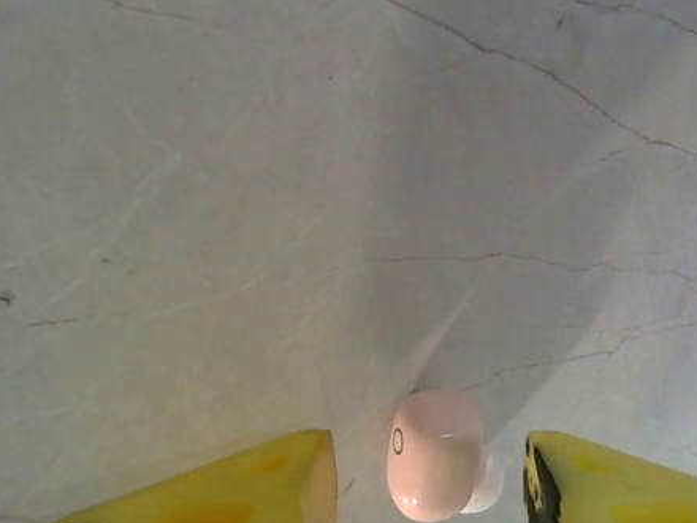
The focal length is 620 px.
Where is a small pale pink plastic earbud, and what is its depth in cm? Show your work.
Position in the image: (436, 461)
Edges: (422, 389), (453, 515)
Size in pixels = √((453 − 422)² + (515 − 389)²) = 130 px
True size ≈ 2.1 cm
Depth = focal length × true size ÷ size in pixels = 620 × 2.1 ÷ 130 = 10.0 cm
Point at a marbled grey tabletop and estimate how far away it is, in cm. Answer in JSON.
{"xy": [238, 84], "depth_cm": 7.8}
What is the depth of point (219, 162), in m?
0.080
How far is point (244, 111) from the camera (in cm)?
8.0
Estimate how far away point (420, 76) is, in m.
0.090
